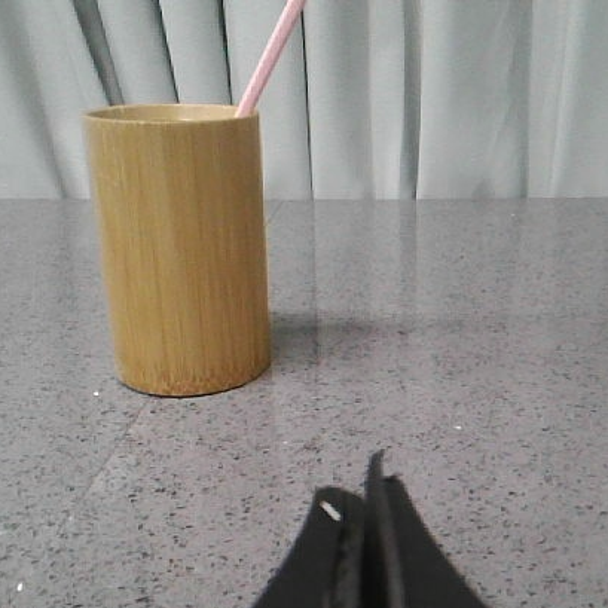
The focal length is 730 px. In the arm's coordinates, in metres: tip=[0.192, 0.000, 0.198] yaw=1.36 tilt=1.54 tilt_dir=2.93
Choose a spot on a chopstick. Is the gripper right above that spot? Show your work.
Chopstick: at (271, 57)
Where the gripper would land: below the picture
Gap right in the picture: about -0.036 m
Gap up in the picture: about 0.266 m
Picture right, in the arm's axes = (cos(yaw), sin(yaw)) = (cos(1.36), sin(1.36)) = (0.209, 0.978)
Picture up, in the arm's axes = (-sin(yaw), cos(yaw)) = (-0.978, 0.209)
Move = gap right * picture right + gap up * picture up = -0.036 * (0.209, 0.978) + 0.266 * (-0.978, 0.209) = (-0.268, 0.020) m
New position = tip + move = (0.192, 0.000) + (-0.268, 0.020) = (-0.076, 0.020) m
Length of the move = sqrt((-0.268)^2 + 0.020^2) = 0.269 m
Lined up (within 0.02 m)? 0.269 >= 0.02, so no
